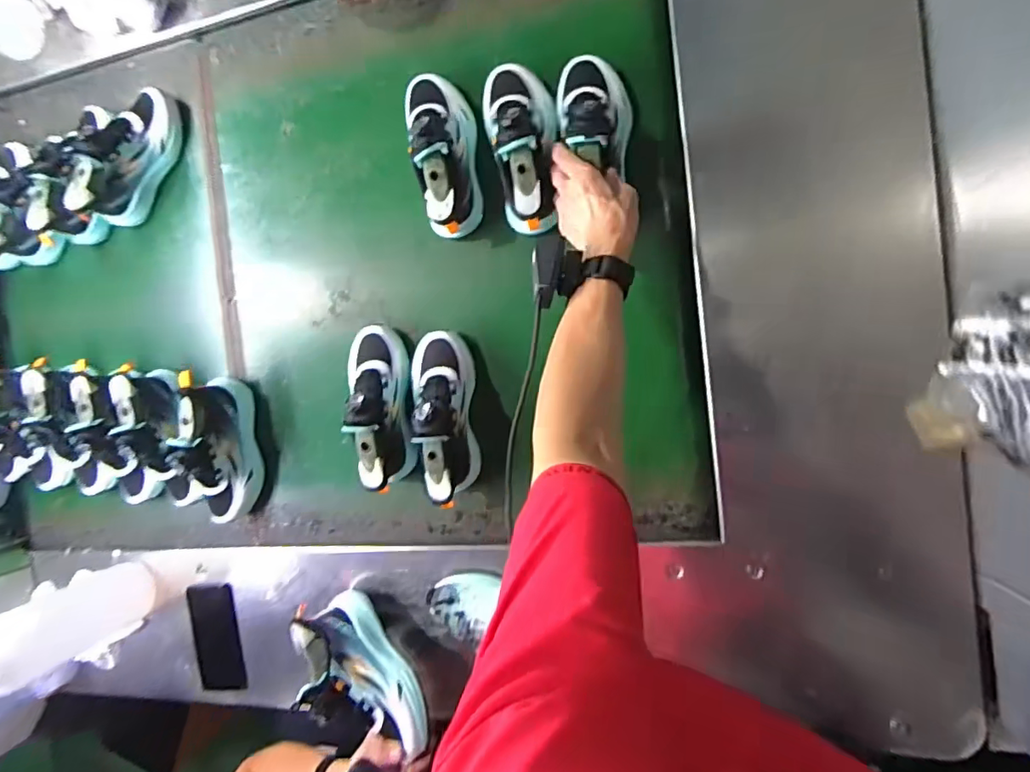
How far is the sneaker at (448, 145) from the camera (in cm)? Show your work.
Edge pixels: (436, 73), (453, 239)
Actual size parallel to the image plane ≈ 21.2 cm
Size in pixels = √((453 - 436)² + (239 - 73)²) = 167 px
Focal length ≈ 540 px
Distance from the camera = focal length × actual size / size in pixels = 540 × 21.2 / 167 = 68.6 cm
